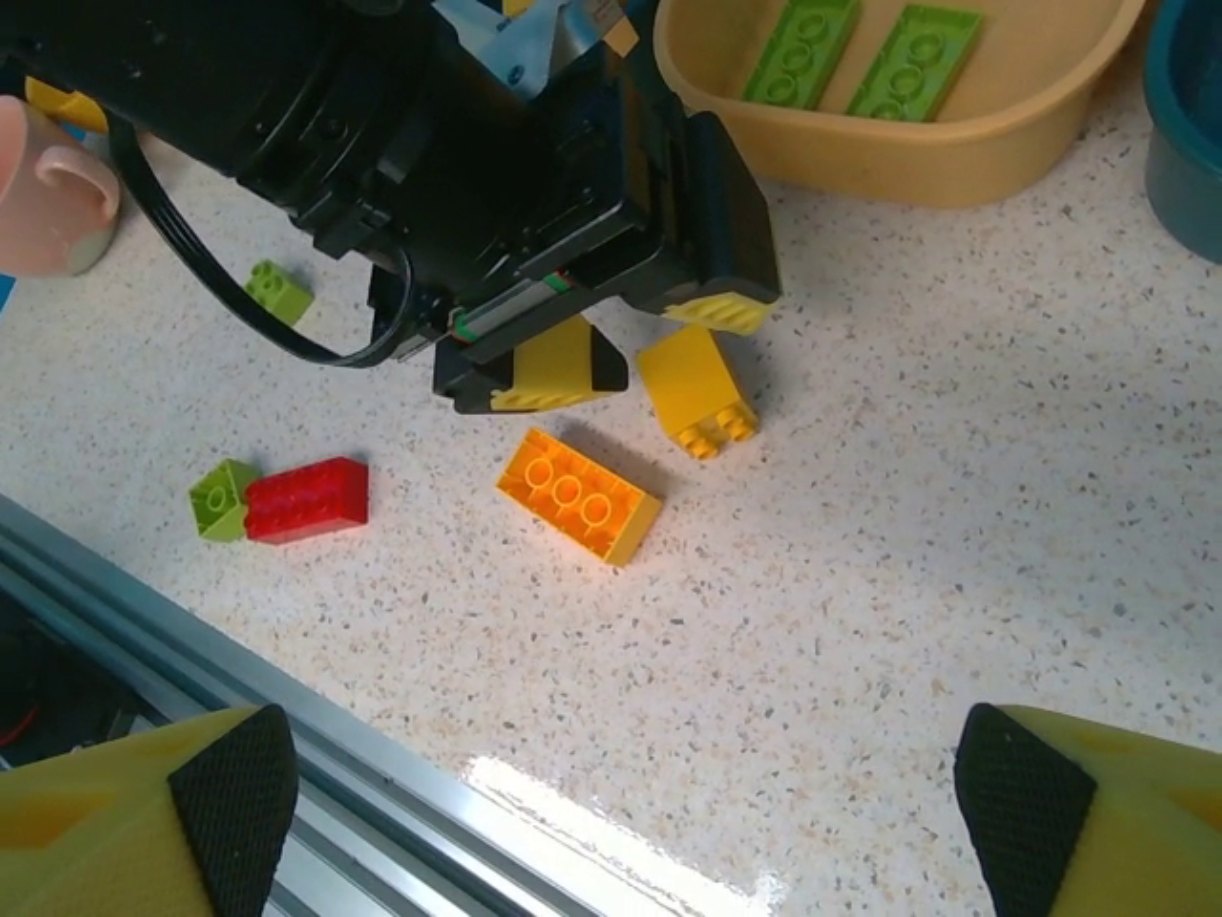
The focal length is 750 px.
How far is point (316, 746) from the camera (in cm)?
35.6
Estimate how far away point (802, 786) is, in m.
0.260
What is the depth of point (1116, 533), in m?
0.240
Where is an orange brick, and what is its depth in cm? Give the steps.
Position in the image: (579, 493)
Opposite edges: (512, 457), (644, 538)
Size in pixels = sqrt((644 - 512)^2 + (538 - 457)^2) = 155 px
True size ≈ 6.7 cm
Distance = focal length * true size / size in pixels = 750 * 6.7 / 155 = 32.4 cm
